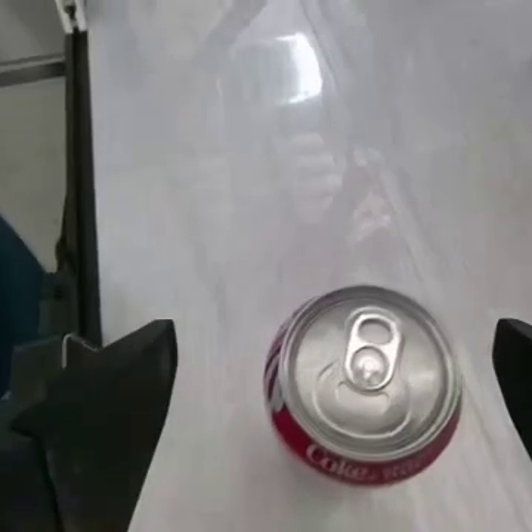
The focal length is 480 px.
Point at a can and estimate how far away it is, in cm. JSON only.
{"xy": [362, 382], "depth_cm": 14.8}
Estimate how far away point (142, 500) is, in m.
0.251
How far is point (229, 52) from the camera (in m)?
0.408
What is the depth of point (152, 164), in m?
0.354
